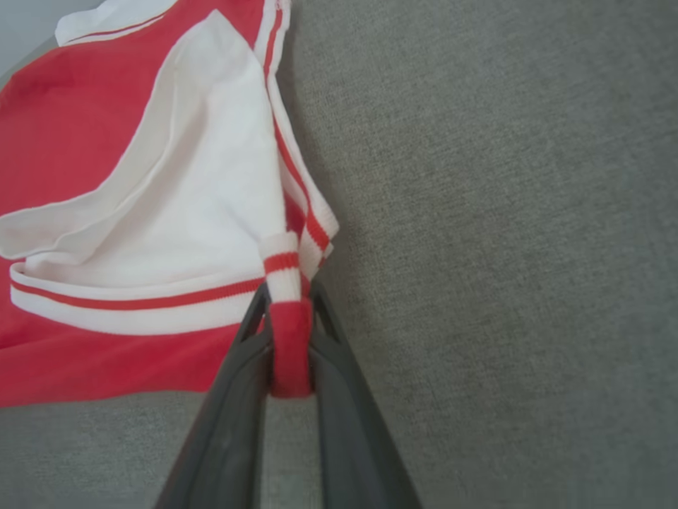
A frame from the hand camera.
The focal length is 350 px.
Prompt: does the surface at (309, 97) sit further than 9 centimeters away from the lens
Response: Yes

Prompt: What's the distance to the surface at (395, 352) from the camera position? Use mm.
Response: 113 millimeters

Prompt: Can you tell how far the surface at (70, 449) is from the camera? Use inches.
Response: 5.8 inches

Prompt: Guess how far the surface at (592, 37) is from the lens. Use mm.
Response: 121 millimeters

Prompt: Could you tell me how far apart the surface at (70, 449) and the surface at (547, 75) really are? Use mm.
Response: 248 millimeters

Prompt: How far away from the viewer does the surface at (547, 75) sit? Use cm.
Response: 12.2 centimeters

